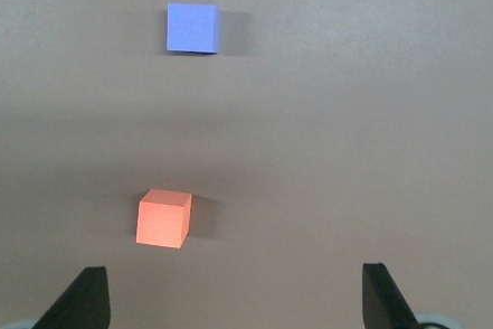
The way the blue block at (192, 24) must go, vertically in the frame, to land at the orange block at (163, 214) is down.
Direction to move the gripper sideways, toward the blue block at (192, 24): left.
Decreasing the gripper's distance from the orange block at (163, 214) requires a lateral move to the left.
